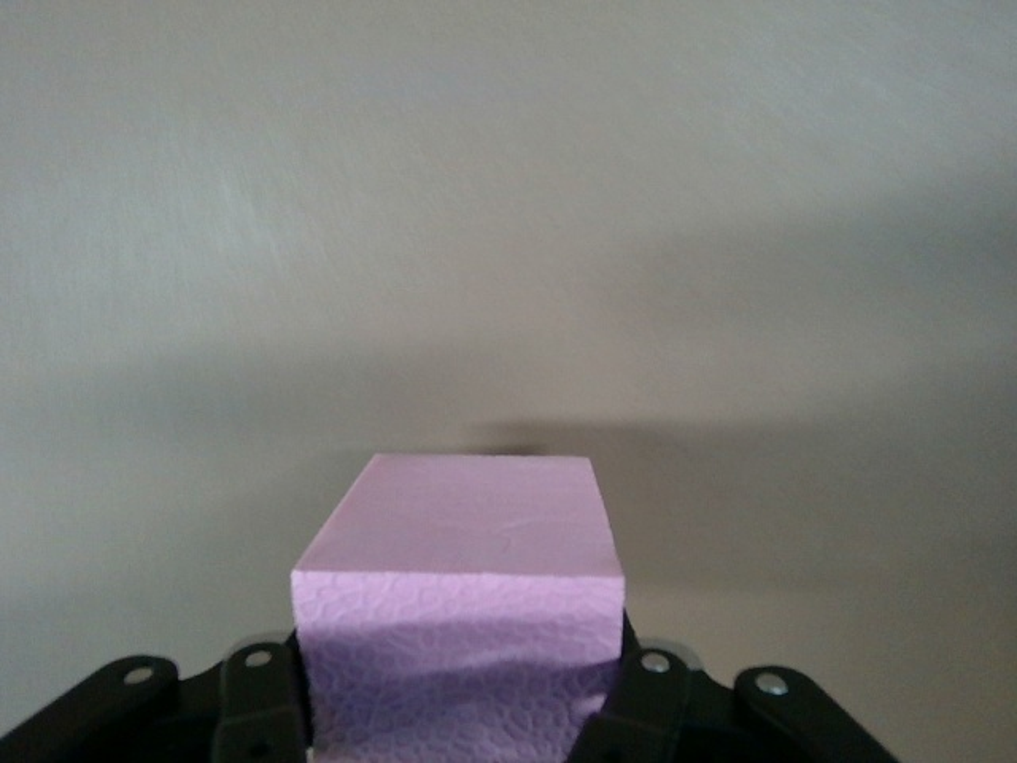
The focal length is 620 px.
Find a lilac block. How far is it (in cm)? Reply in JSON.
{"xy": [461, 584], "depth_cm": 10.7}
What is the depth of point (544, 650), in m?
0.110
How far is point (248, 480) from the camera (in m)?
0.227
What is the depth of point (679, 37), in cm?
17.9
